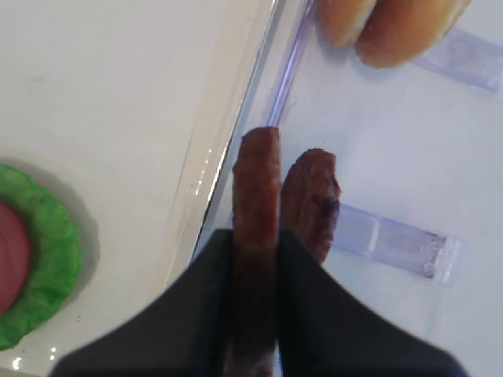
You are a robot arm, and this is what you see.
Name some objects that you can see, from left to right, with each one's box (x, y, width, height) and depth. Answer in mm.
- red tomato slice: [0, 202, 31, 115], 234 mm
- green lettuce: [0, 164, 83, 186], 245 mm
- clear plastic container: [199, 1, 304, 374], 292 mm
- bread bun: [319, 0, 57, 48], 207 mm
- bread bun: [356, 0, 115, 68], 206 mm

